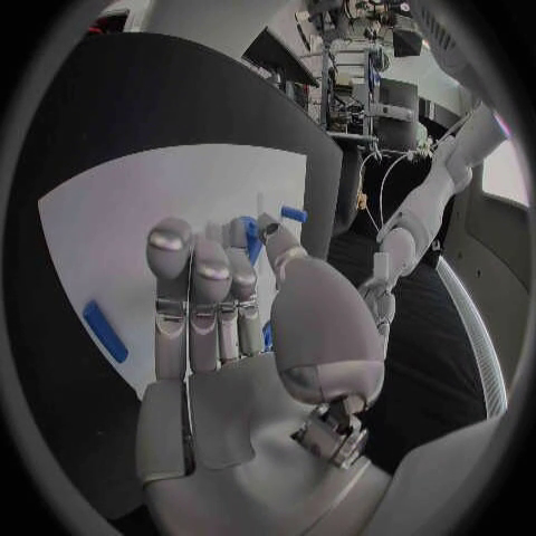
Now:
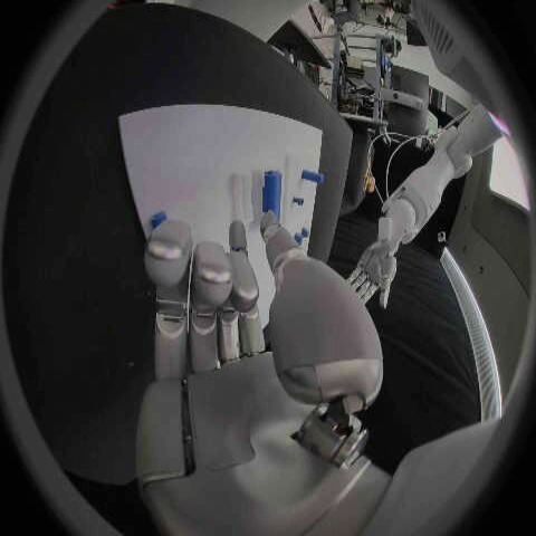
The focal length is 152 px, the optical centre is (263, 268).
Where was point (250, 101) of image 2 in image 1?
[203, 132]
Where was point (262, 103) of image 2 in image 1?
[222, 132]
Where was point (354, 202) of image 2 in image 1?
[346, 223]
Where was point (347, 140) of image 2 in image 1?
[337, 160]
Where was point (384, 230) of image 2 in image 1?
[381, 266]
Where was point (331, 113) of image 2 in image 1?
[319, 134]
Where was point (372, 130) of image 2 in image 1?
[362, 146]
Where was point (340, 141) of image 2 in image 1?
[329, 164]
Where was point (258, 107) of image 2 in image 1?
[216, 139]
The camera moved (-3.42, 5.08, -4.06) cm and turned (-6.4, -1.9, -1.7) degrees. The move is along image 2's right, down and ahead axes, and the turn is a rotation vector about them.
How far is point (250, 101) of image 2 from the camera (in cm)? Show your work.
Match in image 1: (203, 132)
Lens distortion: too large to triangulate
Depth by eye: about 14.7 cm
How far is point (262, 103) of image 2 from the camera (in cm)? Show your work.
Match in image 1: (222, 132)
Lens distortion: too large to triangulate
Depth by eye: about 16.1 cm
